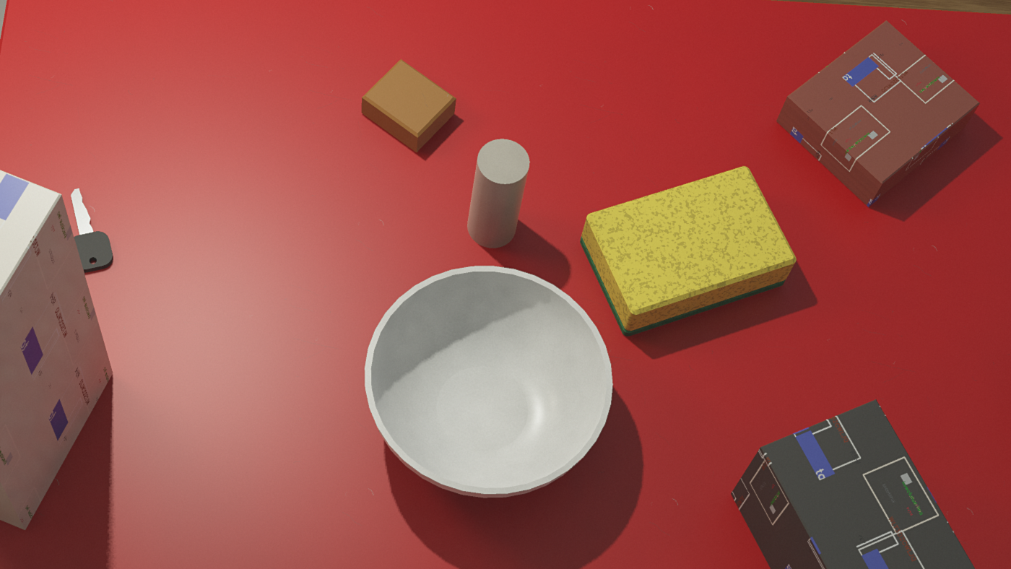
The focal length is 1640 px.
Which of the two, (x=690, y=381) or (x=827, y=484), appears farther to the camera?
(x=690, y=381)

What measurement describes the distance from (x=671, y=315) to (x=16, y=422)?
1.116 feet

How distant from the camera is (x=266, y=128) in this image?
0.912 m

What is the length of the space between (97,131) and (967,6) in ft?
2.598

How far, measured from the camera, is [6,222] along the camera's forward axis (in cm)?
66.7

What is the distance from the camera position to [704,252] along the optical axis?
869 mm

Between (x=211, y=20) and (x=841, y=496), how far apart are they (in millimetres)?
445

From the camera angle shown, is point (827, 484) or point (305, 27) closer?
point (827, 484)

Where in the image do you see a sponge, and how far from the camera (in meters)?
(686,250), 0.868 meters

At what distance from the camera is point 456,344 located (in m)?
0.855

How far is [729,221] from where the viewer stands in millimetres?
879

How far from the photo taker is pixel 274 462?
0.824m

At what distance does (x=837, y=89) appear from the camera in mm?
928

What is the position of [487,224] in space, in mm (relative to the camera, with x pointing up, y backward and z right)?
(32, -870, -9)

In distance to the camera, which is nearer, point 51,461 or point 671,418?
point 51,461

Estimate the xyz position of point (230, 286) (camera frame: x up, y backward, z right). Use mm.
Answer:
(-1, -866, -145)

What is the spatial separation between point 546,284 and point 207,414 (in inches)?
7.24

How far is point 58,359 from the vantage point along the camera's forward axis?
2.454 ft

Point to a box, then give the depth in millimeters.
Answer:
(877,113), 923 millimeters
